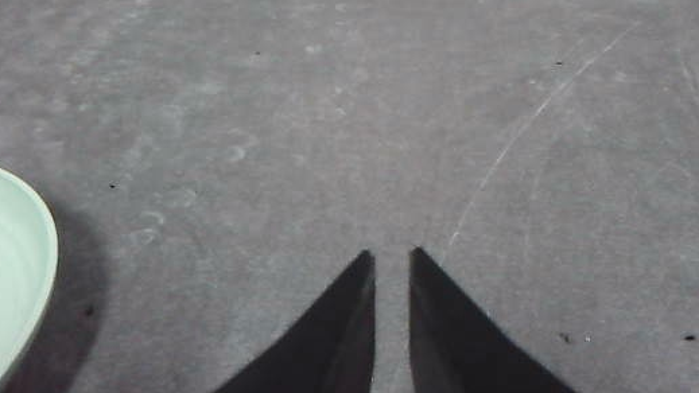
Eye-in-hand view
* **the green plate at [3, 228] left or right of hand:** left
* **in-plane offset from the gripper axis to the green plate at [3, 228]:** left 17.4 cm, then down 7.0 cm
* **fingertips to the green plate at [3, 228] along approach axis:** 13.5 cm
